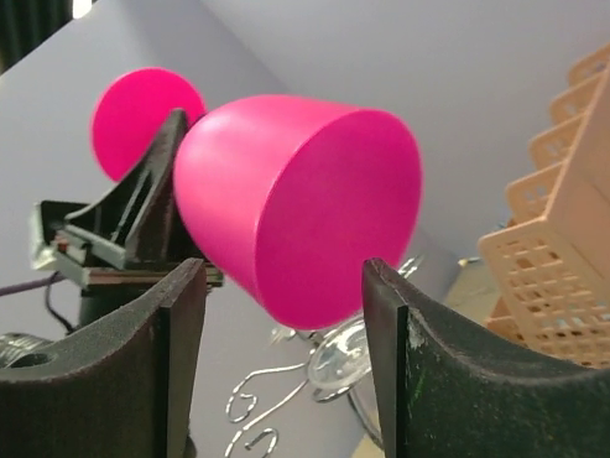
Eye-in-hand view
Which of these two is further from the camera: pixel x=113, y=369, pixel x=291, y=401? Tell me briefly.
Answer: Pixel x=291, y=401 is further.
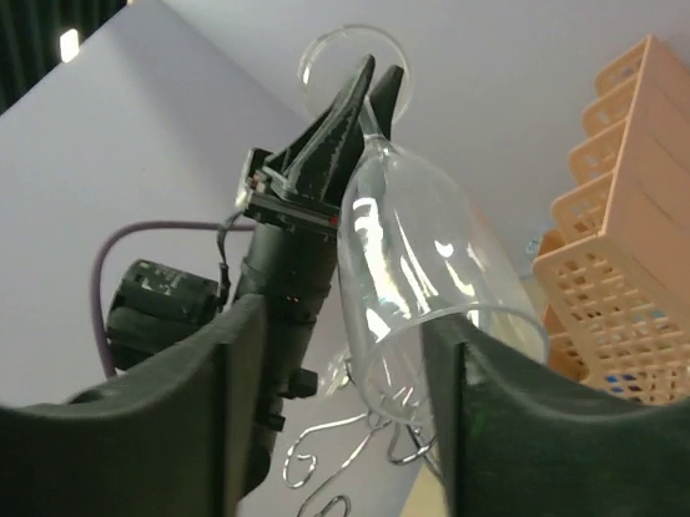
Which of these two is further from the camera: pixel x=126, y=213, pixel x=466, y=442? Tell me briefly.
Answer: Pixel x=126, y=213 is further.
